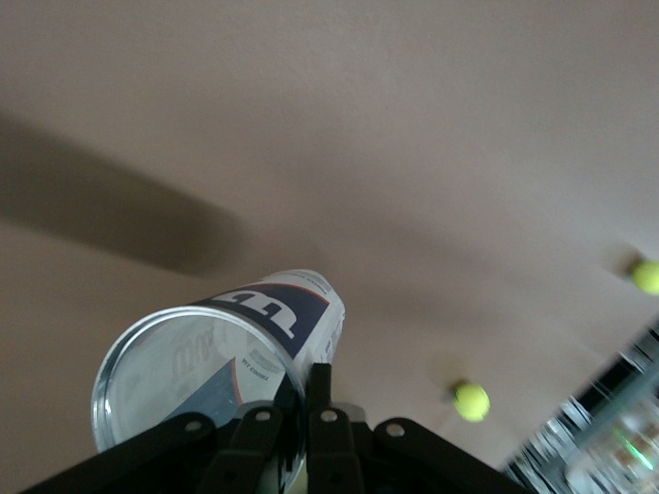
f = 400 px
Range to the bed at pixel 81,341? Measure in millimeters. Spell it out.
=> bed not found
